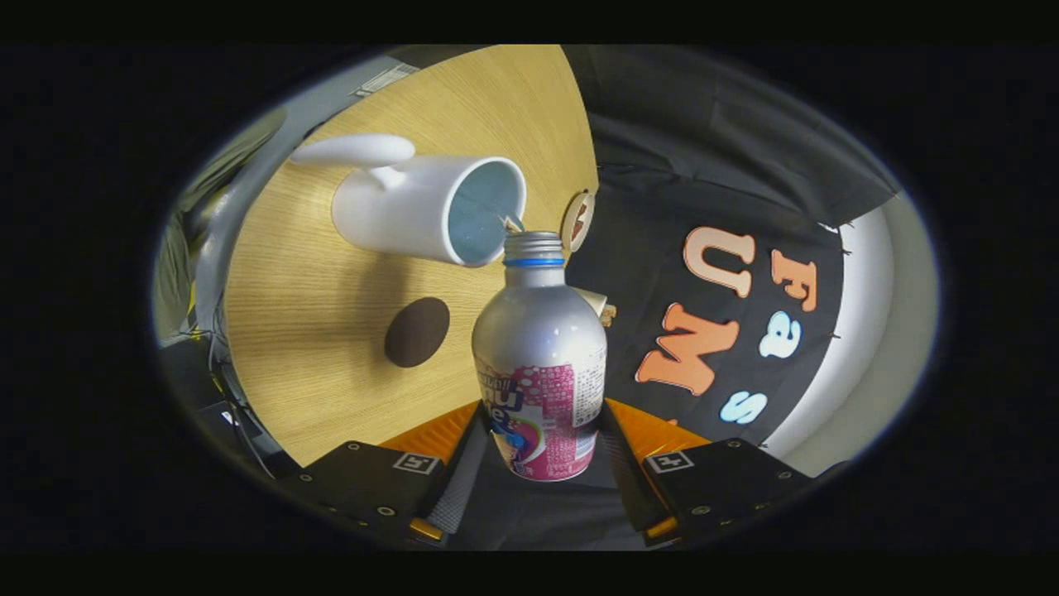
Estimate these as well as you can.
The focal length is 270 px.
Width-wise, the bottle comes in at 0.06 m.
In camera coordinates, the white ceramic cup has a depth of 0.12 m.
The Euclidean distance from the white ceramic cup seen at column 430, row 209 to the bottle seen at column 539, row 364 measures 0.10 m.
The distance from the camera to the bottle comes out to 0.11 m.
